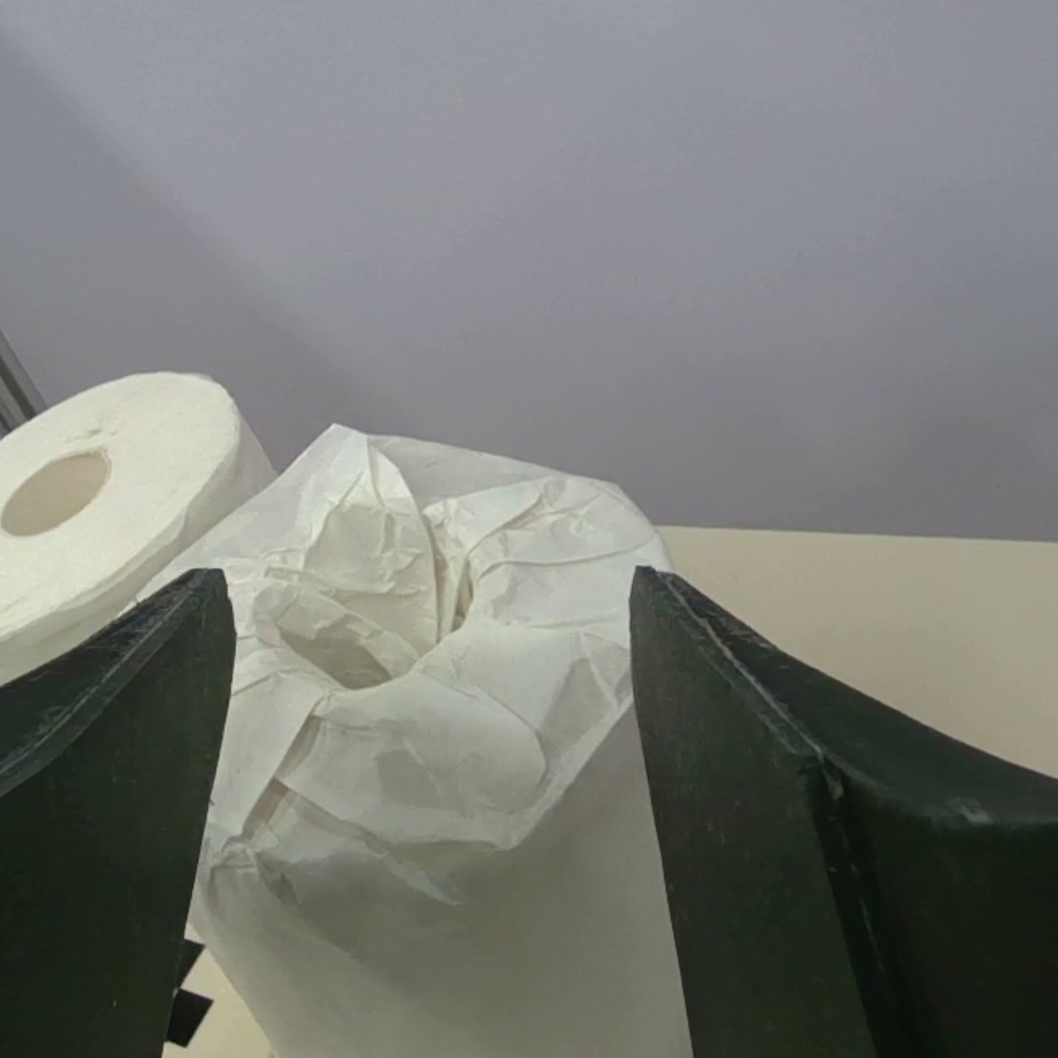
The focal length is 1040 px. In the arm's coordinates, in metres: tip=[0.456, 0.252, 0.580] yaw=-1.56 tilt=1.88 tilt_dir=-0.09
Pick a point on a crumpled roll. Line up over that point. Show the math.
Crumpled roll: at (454, 866)
Going straight down, the gripper lands at: (459, 674)
Gap right in the picture: about -0.004 m
Gap up in the picture: about -0.026 m
Picture right, in the arm's axes = (cos(yaw), sin(yaw)) = (cos(-1.56), sin(-1.56)) = (0.011, -1.000)
Picture up, in the arm's axes = (-sin(yaw), cos(yaw)) = (1.000, 0.011)
Move = gap right * picture right + gap up * picture up = -0.004 * (0.011, -1.000) + (-0.026) * (1.000, 0.011) = (-0.026, 0.004) m
Goal = tip + move = (0.456, 0.252) + (-0.026, 0.004) = (0.430, 0.256) m
Distance to move = sqrt((-0.026)^2 + 0.004^2) = 0.026 m
Lined up to begin with (within 0.02 m)? 0.026 >= 0.02, so no
